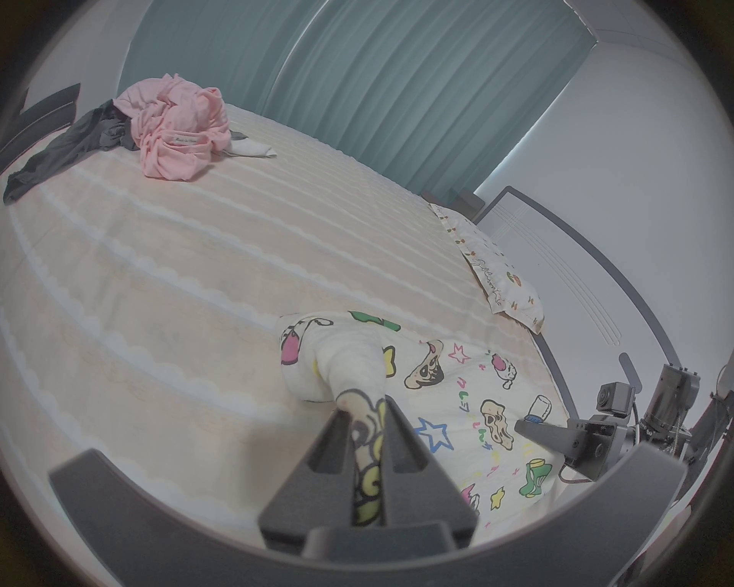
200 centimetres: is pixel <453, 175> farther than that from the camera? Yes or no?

No.

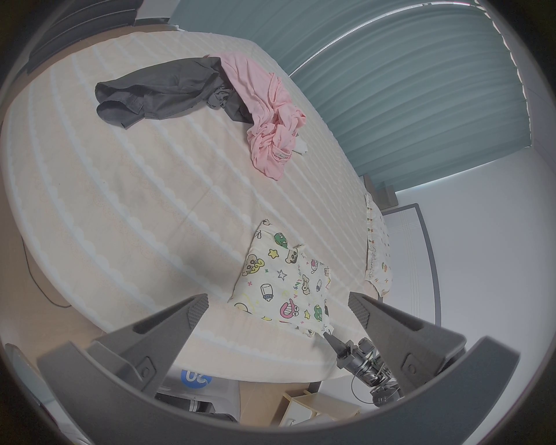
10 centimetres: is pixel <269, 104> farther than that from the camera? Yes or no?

Yes.

